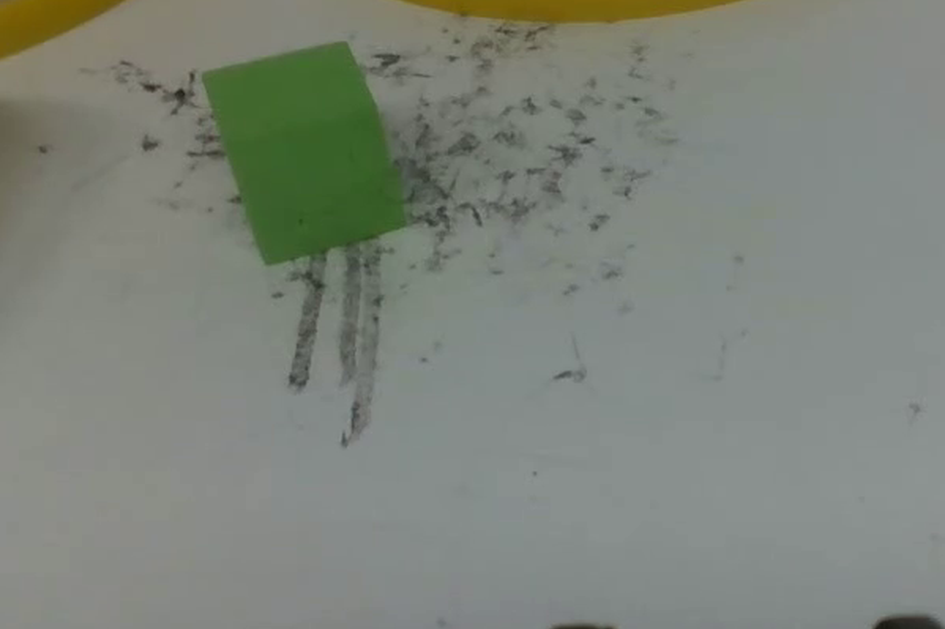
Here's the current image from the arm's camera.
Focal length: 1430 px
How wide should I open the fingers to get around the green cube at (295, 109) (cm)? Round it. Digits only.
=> 3
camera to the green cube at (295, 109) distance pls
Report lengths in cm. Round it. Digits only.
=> 33
